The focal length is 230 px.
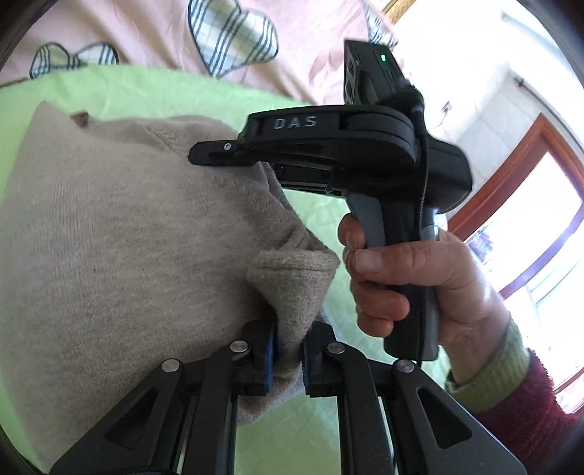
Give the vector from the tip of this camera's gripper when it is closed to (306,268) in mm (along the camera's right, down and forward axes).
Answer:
(7, -25, -43)

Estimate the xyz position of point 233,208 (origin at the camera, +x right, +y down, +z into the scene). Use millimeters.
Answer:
(-38, -25, 152)

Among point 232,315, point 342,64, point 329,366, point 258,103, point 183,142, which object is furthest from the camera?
point 342,64

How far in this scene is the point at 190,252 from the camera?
0.413 ft

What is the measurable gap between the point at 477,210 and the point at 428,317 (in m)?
1.789

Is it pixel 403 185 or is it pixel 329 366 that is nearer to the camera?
pixel 329 366

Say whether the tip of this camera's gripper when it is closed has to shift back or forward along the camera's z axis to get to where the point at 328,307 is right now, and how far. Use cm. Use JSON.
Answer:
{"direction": "forward", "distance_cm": 7.4}

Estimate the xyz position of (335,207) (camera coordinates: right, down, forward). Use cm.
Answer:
(7.0, -5.4, 32.0)

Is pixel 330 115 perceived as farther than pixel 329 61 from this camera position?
No

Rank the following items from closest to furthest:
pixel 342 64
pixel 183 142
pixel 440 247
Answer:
pixel 440 247 → pixel 183 142 → pixel 342 64

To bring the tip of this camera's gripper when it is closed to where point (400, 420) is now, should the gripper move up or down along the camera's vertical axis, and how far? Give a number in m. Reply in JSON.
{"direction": "down", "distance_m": 0.017}

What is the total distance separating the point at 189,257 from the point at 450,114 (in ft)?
5.680

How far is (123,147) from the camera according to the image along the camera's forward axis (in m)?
0.126

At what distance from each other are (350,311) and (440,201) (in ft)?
0.489

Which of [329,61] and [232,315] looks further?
[329,61]

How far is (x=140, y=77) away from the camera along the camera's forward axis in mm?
225

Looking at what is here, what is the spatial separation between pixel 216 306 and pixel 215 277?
1.7 centimetres

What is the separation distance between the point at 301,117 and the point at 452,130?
1856 mm

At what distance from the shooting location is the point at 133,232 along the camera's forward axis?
0.110 metres

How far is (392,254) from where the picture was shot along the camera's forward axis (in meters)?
0.098

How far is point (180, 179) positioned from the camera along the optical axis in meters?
0.144

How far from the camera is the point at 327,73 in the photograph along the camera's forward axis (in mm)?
426

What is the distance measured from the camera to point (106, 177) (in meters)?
0.108

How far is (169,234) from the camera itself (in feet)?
0.405

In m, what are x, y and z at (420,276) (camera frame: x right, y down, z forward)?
(0.064, 0.015, 0.095)

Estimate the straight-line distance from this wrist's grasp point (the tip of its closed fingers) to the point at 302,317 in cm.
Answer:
4.2

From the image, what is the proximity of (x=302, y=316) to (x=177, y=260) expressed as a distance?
79 millimetres
